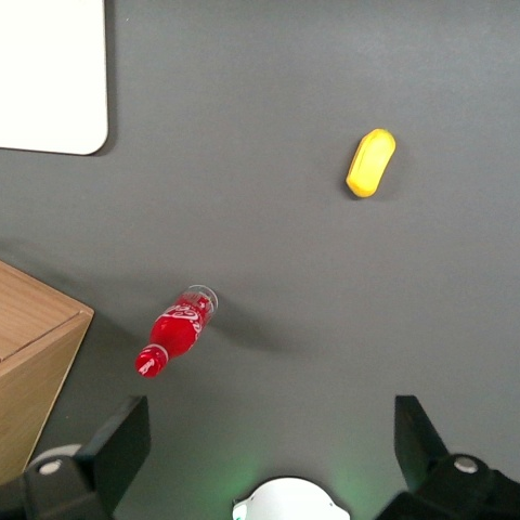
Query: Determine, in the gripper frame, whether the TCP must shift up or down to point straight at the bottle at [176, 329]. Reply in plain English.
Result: Move down.
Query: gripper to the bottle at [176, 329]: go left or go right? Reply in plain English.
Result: I'd say left.
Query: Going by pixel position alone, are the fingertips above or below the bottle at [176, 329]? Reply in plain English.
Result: In the photo, the fingertips are below the bottle at [176, 329].
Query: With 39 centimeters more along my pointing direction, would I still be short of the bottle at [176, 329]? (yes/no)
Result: no
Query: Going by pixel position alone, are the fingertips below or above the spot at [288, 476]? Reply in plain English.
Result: The fingertips appear above the spot at [288, 476] in the image.
